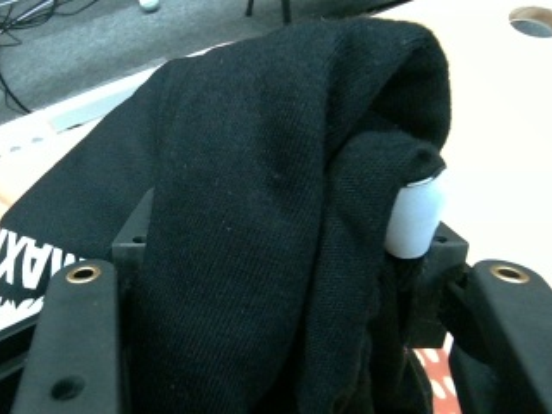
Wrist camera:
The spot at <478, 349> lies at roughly 7.0 centimeters from the camera.
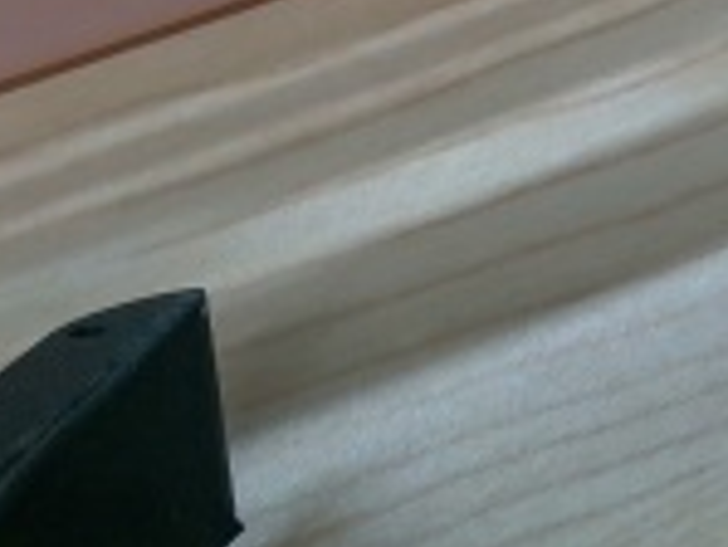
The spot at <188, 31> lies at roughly 14.3 centimeters from the camera.
